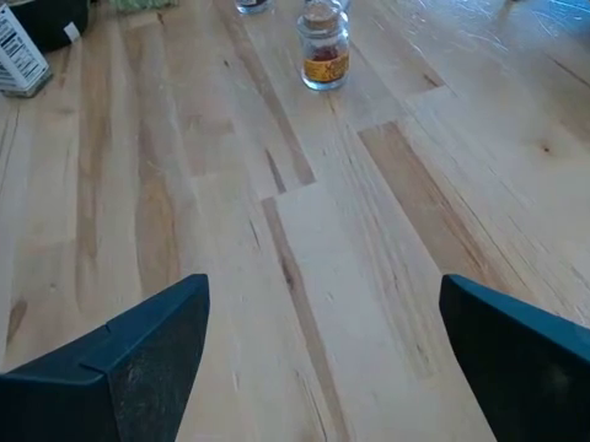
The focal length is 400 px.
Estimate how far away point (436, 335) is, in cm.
21.3
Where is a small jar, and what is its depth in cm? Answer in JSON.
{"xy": [323, 30], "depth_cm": 30.1}
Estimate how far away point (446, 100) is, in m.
0.31
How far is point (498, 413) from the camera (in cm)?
8.1
